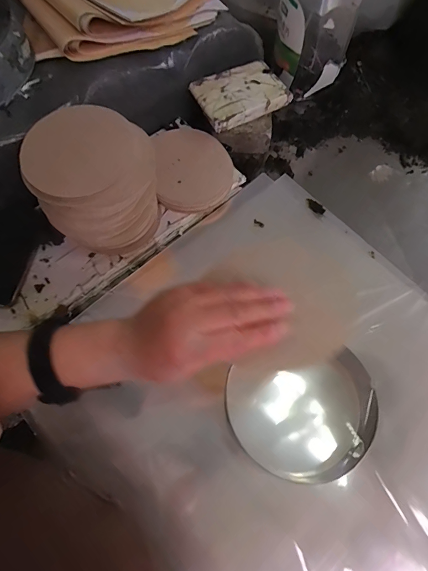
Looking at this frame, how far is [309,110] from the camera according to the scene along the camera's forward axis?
0.680m

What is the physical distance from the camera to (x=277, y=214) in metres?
0.582

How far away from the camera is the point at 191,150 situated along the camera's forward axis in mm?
590

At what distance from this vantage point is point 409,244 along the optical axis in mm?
574

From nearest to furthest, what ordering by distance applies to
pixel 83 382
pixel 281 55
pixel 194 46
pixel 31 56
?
pixel 83 382, pixel 31 56, pixel 194 46, pixel 281 55

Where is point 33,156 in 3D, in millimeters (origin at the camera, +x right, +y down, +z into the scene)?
(-237, -168, 464)

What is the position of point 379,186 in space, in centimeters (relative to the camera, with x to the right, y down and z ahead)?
(28.9, -17.3, 61.9)

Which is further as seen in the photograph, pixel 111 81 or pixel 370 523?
pixel 111 81

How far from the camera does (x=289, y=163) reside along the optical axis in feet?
2.072

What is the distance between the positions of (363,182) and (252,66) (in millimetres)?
279

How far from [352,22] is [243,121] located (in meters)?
0.233

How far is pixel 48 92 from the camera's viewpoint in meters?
0.540

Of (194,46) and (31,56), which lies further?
(194,46)

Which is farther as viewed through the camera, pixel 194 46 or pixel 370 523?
pixel 194 46

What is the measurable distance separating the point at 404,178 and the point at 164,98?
44.1 cm

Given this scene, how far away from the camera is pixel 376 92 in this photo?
0.690 m

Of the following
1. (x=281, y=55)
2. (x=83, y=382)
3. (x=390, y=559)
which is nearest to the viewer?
(x=83, y=382)

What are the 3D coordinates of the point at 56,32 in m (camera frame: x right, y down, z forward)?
(-0.221, -0.353, 0.496)

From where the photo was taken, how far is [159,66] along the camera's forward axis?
1.883 feet

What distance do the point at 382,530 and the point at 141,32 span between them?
735 mm

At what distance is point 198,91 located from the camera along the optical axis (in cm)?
58.9

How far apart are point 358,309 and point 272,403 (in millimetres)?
190

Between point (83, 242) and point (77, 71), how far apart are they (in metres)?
0.257
